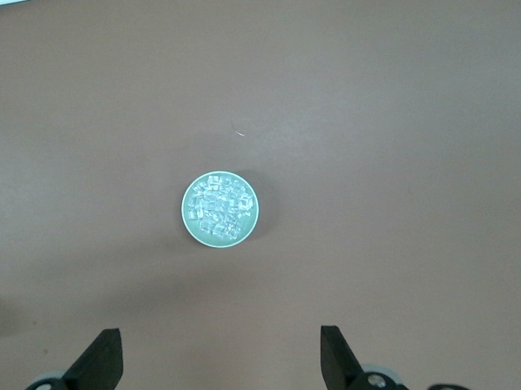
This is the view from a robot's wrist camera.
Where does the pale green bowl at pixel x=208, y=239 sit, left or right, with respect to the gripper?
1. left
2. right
1
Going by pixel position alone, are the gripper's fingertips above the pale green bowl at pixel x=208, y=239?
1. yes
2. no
2
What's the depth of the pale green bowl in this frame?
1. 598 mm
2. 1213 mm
1
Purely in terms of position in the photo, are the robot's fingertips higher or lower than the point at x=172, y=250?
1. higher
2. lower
2
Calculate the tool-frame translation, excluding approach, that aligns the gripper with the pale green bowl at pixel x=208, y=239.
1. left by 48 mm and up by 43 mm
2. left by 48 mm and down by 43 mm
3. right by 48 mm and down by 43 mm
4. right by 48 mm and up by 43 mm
2
